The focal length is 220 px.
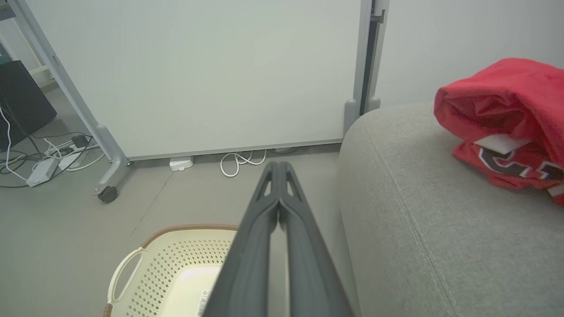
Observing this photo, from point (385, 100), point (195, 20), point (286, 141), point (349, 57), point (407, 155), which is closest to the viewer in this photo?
point (407, 155)

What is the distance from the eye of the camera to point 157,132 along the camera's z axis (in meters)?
0.822

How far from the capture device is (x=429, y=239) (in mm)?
221

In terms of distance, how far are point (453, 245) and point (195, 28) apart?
2.413 ft

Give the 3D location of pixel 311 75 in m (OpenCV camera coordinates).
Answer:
(0.097, -0.258, 0.689)

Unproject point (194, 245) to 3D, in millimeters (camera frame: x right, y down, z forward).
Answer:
(-212, 220, 519)

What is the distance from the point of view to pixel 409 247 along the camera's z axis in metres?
0.232

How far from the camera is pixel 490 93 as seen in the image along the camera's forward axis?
0.190 metres

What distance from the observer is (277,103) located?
2.450ft

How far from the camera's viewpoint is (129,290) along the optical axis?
0.416 metres

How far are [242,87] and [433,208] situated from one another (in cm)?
63.1

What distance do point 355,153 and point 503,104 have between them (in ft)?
0.758

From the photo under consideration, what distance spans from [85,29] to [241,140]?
0.583 m

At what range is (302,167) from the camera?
0.842 metres

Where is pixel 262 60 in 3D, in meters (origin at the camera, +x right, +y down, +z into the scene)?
(-0.058, -0.294, 0.661)

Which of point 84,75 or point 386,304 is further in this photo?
point 84,75

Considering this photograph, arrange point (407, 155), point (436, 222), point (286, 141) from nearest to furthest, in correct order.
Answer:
1. point (436, 222)
2. point (407, 155)
3. point (286, 141)

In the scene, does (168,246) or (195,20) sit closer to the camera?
(168,246)

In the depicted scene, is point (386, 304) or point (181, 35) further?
point (181, 35)

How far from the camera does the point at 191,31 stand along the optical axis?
61.1 cm

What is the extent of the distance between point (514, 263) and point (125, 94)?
0.978 meters

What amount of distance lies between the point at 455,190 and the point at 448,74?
0.627 metres

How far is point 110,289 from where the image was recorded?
378 millimetres
